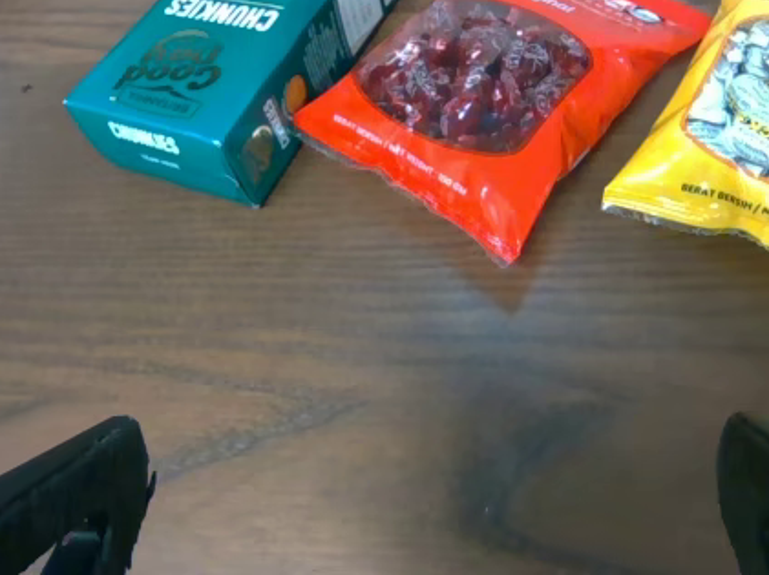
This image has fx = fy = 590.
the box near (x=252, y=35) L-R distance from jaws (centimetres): left 6.9
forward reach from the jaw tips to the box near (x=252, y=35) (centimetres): 17.5
